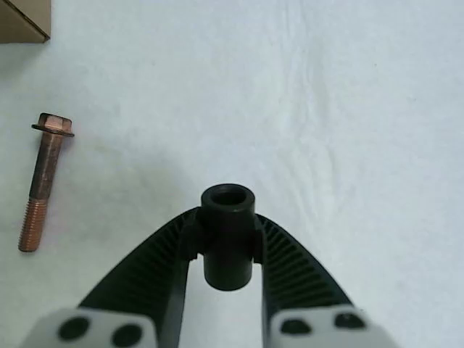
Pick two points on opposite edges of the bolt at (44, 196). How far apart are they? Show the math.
True size ≈ 7.1 cm
Edges: (39, 244), (54, 115)
Apparent size = √((54 − 39)² + (244 − 115)²) = 130 px
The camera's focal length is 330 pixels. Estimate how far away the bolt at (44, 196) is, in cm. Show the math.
Distance from the camera = focal length × true size ÷ apparent size = 330 × 7.1 ÷ 130 = 18.0 cm
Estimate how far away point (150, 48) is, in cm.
18.6
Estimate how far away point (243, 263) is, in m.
0.130
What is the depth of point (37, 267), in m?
0.181
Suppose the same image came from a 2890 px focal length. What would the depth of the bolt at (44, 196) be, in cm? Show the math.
Distance from the camera = focal length × true size ÷ apparent size = 2890 × 7.1 ÷ 130 = 157.8 cm
